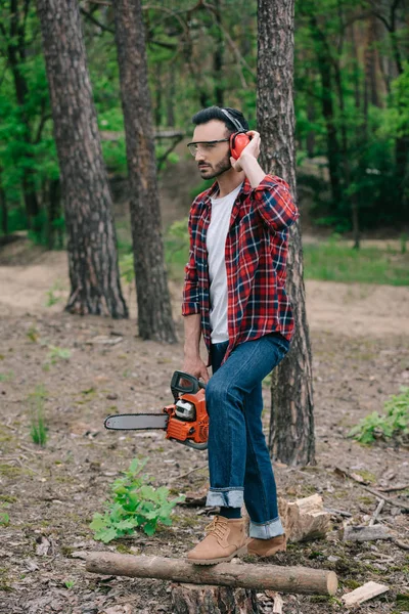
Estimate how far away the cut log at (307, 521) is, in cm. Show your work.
Edge pixels: (280, 518), (330, 518)
Actual span ≈ 30.2 cm
Span in the image = 330 − 280 = 50 px
Focal length ≈ 760 px
Distance from the camera = focal length × actual span ÷ span in the image = 760 × 30.2 ÷ 50 = 459.0 cm
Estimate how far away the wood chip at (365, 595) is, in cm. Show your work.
Edge pixels: (345, 606), (387, 586)
Actual span ≈ 24.7 cm
Span in the image = √((387 − 345)² + (606 − 586)²) = 47 px
Distance from the camera = focal length × actual span ÷ span in the image = 760 × 24.7 ÷ 47 = 399.4 cm
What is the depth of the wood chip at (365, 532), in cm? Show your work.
Edge pixels: (342, 535), (391, 532)
Actual span ≈ 31.3 cm
Span in the image = √((391 − 342)² + (535 − 532)²) = 49 px
Distance from the camera = focal length × actual span ÷ span in the image = 760 × 31.3 ÷ 49 = 485.5 cm
